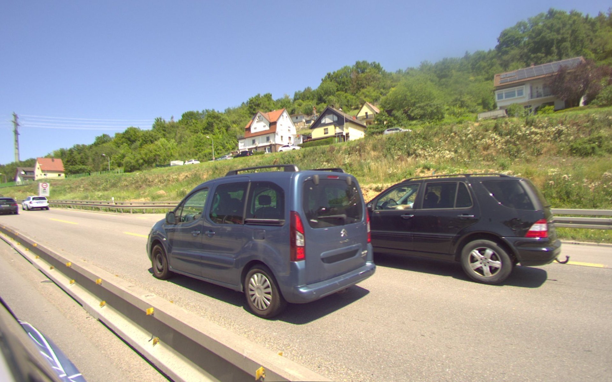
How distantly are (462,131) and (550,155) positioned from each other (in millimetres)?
7780

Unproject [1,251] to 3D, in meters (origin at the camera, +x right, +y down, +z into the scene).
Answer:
(-8.36, 1.66, 8.88)

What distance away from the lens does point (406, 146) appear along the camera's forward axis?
107 feet

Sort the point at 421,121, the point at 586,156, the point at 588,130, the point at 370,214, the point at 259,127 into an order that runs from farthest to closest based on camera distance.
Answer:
the point at 259,127 > the point at 421,121 > the point at 588,130 > the point at 586,156 > the point at 370,214

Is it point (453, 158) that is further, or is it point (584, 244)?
point (453, 158)

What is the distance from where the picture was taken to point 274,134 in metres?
76.4

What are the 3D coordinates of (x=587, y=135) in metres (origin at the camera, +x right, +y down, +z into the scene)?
(22.58, -4.15, 25.04)

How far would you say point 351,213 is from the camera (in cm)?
303

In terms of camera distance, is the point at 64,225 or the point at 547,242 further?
the point at 64,225

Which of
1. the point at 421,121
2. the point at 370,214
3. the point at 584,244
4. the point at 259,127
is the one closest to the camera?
the point at 370,214

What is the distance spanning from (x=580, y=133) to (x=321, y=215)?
106 ft

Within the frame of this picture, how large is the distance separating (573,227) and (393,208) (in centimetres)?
334

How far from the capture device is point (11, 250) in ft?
29.6

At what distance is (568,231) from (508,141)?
28.5 m

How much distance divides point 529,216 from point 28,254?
10326mm

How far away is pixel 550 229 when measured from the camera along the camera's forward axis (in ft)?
15.1

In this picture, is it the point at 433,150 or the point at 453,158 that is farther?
the point at 433,150

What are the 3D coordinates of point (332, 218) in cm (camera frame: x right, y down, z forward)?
(31, 27, 309)

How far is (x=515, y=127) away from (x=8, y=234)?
115ft

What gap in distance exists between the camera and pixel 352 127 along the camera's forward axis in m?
67.5

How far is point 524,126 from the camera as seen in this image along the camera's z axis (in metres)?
29.5

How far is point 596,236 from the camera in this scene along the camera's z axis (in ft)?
14.0

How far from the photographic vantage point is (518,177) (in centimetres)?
497
